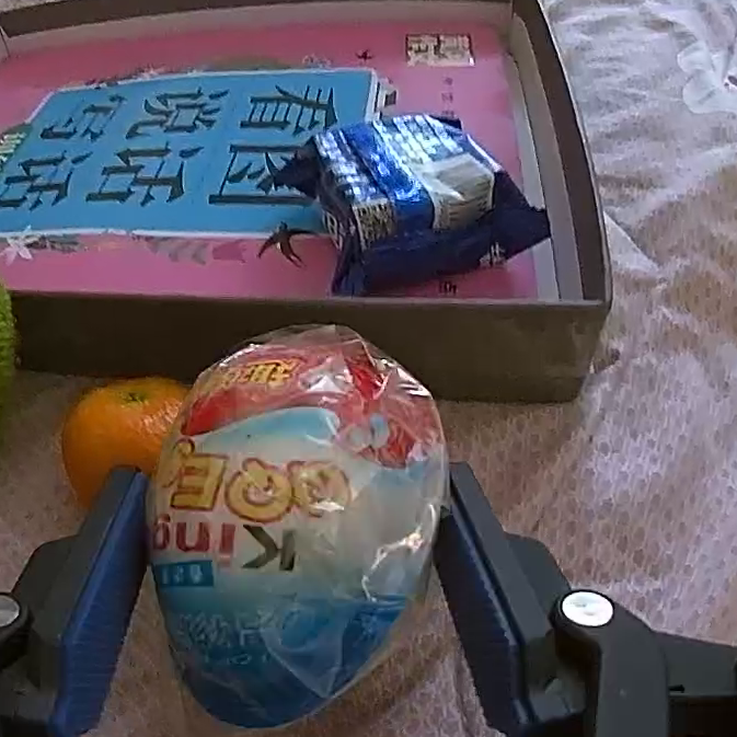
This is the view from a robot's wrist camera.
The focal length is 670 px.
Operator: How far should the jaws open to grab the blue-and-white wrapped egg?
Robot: 4.6 cm
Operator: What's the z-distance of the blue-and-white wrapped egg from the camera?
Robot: 9.2 cm
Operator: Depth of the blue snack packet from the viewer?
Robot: 18.0 cm
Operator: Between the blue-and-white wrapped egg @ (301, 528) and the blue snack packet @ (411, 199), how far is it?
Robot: 11.1 cm
